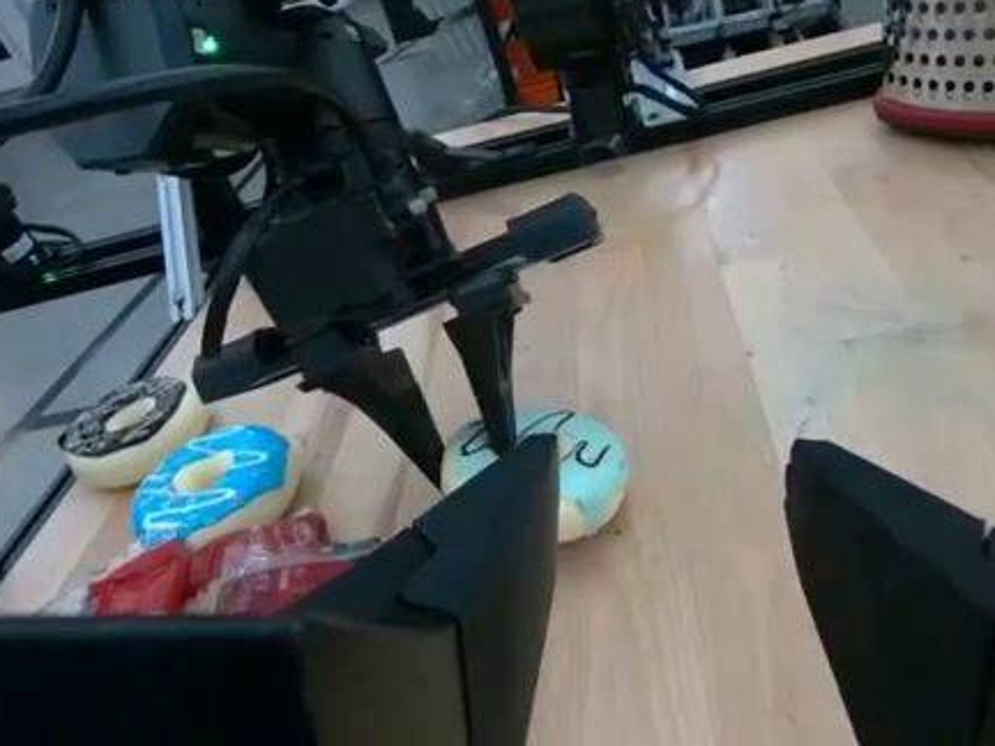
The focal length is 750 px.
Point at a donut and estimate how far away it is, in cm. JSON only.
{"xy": [217, 491], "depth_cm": 36.8}
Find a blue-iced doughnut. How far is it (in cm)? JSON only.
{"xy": [590, 454], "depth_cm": 32.2}
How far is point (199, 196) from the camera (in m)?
0.647
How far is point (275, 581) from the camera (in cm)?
31.7
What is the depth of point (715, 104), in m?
0.640
